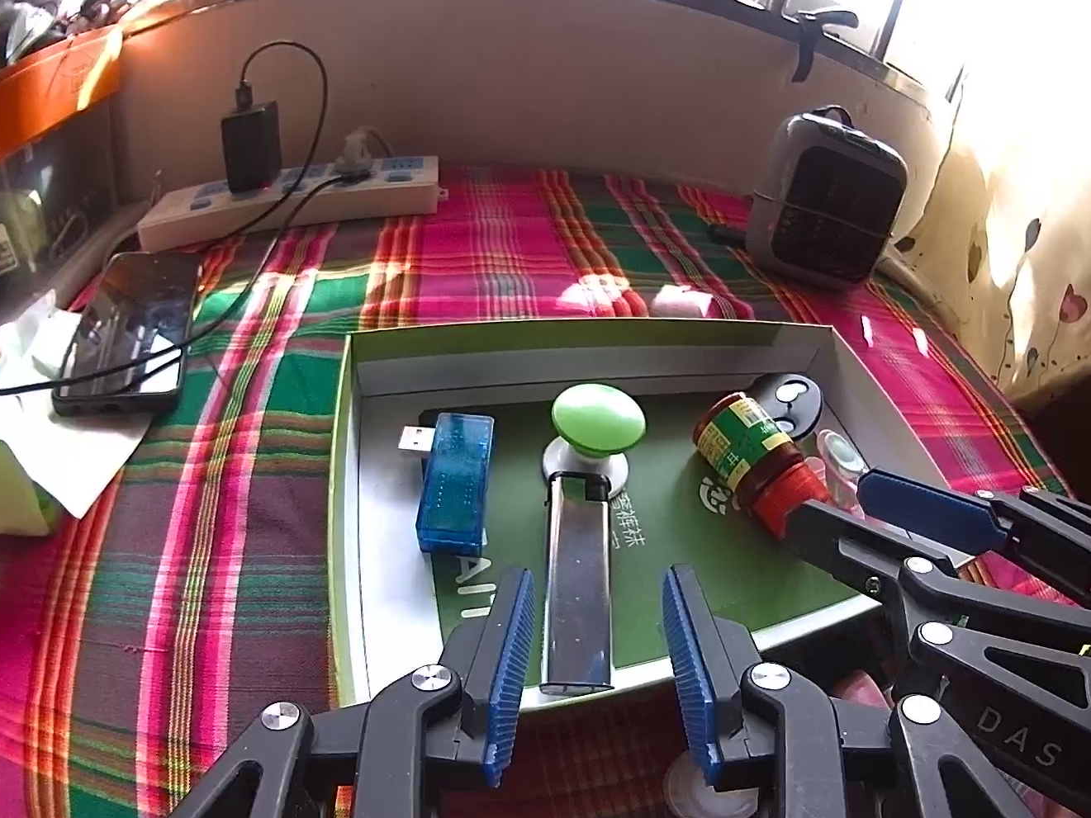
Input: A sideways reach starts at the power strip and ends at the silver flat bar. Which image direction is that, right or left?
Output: Right.
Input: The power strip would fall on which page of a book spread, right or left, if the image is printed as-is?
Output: Left.
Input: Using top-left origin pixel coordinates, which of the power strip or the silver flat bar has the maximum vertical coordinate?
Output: The silver flat bar.
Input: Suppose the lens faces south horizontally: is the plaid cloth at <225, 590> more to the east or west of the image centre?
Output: East.
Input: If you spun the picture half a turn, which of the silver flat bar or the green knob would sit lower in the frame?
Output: The green knob.
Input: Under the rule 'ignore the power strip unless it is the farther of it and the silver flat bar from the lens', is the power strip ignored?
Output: No.
